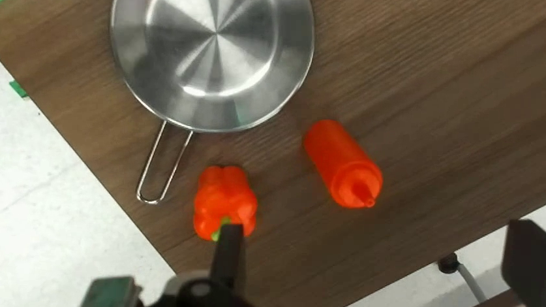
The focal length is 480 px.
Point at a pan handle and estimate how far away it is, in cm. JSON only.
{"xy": [147, 201], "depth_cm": 37.6}
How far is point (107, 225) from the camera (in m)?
1.175
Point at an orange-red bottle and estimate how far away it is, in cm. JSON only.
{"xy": [350, 173], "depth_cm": 31.6}
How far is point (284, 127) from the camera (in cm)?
38.7
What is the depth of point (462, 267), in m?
1.353
